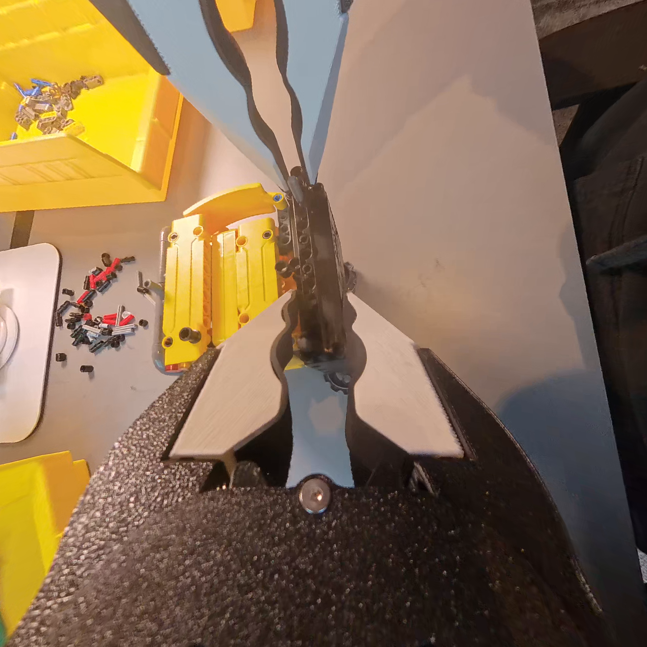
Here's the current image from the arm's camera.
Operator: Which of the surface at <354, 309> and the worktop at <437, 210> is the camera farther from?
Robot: the worktop at <437, 210>
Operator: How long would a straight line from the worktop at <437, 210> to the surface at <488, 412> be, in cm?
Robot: approx. 21.9 centimetres
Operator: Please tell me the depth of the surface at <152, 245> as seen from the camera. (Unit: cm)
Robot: approx. 30.1 centimetres
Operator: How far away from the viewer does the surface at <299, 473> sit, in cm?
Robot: approx. 22.8 centimetres
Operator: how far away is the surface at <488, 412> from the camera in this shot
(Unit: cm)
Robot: approx. 7.3 centimetres
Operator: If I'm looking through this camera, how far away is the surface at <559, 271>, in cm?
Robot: approx. 21.4 centimetres
